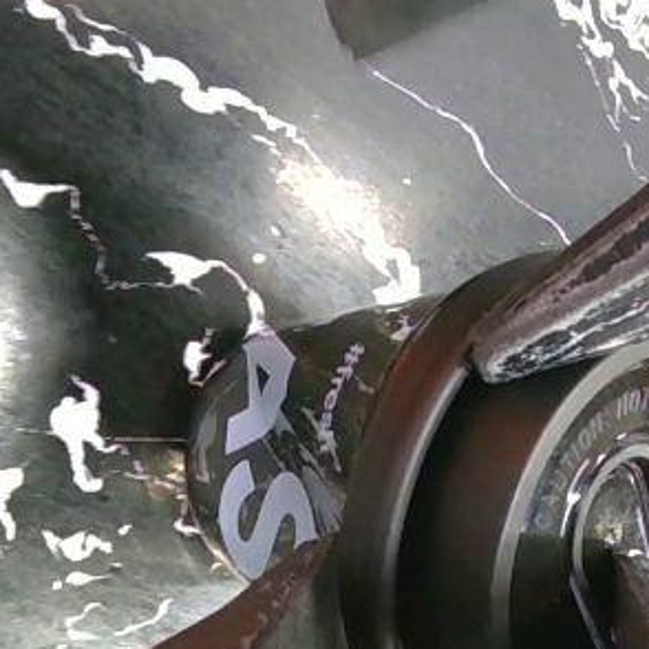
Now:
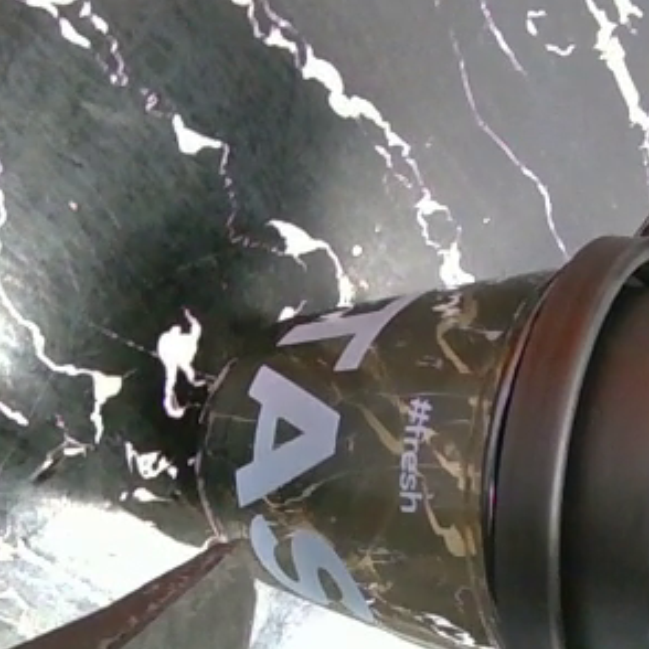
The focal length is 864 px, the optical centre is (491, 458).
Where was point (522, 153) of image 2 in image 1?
[433, 94]
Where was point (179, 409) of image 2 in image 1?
[96, 482]
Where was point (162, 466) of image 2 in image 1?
[92, 545]
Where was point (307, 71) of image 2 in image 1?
[149, 74]
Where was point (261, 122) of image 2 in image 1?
[108, 148]
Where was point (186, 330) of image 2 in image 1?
[80, 398]
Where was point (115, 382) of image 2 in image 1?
[15, 474]
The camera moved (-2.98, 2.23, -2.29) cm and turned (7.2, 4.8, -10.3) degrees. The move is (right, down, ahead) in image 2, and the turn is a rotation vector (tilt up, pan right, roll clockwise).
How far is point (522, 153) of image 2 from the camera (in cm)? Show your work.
Same point in image 1: (433, 94)
Lens distortion: small
With the camera's turn undone = (433, 94) rotated by (-7.2, -4.8, 10.3) degrees = (418, 203)
Disparity in x = 418 - 522 = -104 px
Pixels from centre = 418 - 491 = -73 px
Depth = (focal length × move right - pixels from centre × move ahead) / disparity = (864 × (-2.98) - (-73) × (-2.29)) / (-104) = (-2574.72 - 167.17) / (-104) = -2741.89 / (-104) = 26.4 cm
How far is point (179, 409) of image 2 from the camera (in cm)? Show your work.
Same point in image 1: (96, 482)
Lens distortion: small
With the camera's turn undone = (96, 482) rotated by (-7.2, -4.8, 10.3) degrees = (-6, 513)
Disparity in x = -6 - 179 = -185 px
Pixels from centre = -6 - 491 = -497 px
Depth = (focal length × move right - pixels from centre × move ahead) / disparity = (864 × (-2.98) - (-497) × (-2.29)) / (-185) = (-2574.72 - 1138.13) / (-185) = -3712.85 / (-185) = 20.1 cm
